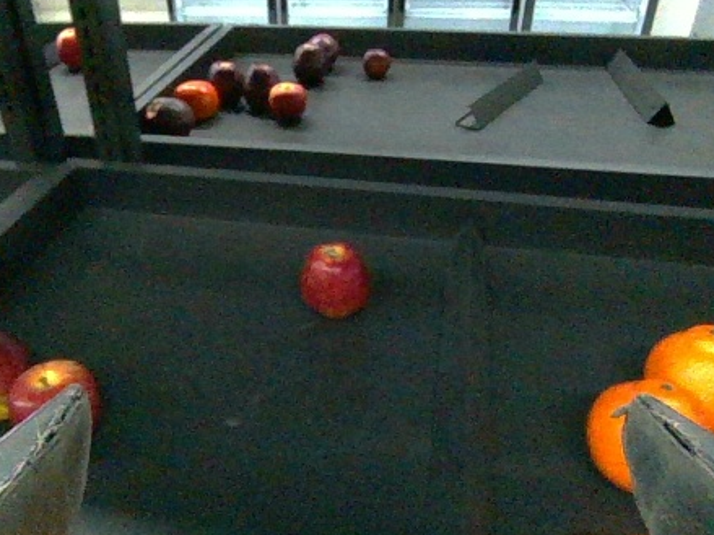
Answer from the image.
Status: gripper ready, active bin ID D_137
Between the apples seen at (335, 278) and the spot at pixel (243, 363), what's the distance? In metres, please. 0.139
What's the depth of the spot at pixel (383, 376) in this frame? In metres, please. 0.688
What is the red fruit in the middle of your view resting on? The red fruit is resting on a dark, flat surface with raised edges.
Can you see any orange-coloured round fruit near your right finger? Yes, there is.
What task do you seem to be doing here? Picking or sorting fruit
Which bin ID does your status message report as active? The active bin ID is D_137.
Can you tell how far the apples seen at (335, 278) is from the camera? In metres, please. 0.731
